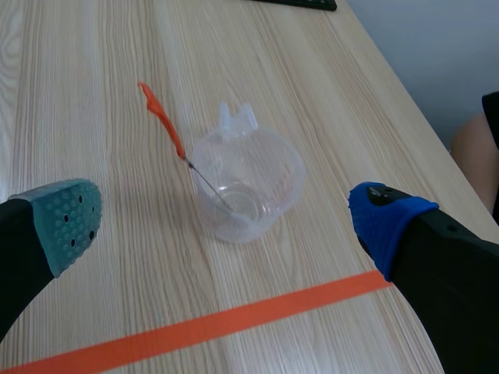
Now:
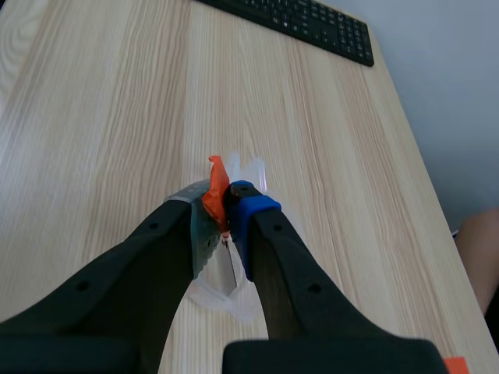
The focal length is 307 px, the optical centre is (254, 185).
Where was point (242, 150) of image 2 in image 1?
[232, 109]
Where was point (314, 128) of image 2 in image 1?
[293, 76]
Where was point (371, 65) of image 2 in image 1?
[334, 8]
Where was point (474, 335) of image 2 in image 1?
[479, 224]
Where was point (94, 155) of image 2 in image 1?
[103, 140]
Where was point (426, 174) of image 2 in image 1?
[408, 96]
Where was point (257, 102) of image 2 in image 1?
[235, 65]
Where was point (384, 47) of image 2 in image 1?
out of view
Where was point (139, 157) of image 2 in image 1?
[142, 133]
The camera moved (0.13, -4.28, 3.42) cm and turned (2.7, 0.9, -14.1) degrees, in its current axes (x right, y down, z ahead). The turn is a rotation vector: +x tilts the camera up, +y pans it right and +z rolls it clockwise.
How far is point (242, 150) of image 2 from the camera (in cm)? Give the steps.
Same point in image 1: (232, 109)
Lens distortion: small
With the camera's turn undone = (232, 109) rotated by (-2.7, -0.9, 14.1) degrees = (245, 120)
Parallax in y = 120 - 150 = -30 px
Pixels from centre = 120 - 185 = -65 px
Depth = (focal length · move down - pixels from centre · move ahead) / parallax = (307 · (-4.28) - (-65) · 3.42) / (-30) = (-1313.96 - (-222.3)) / (-30) = -1091.66 / (-30) = 36.4 cm
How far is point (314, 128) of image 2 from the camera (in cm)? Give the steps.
Same point in image 1: (293, 76)
Lens distortion: small
With the camera's turn undone = (293, 76) rotated by (-2.7, -0.9, 14.1) degrees = (311, 104)
Parallax in y = 104 - 128 = -24 px
Pixels from centre = 104 - 185 = -81 px
Depth = (focal length · move down - pixels from centre · move ahead) / parallax = (307 · (-4.28) - (-81) · 3.42) / (-24) = (-1313.96 - (-277.02)) / (-24) = -1036.94 / (-24) = 43.2 cm
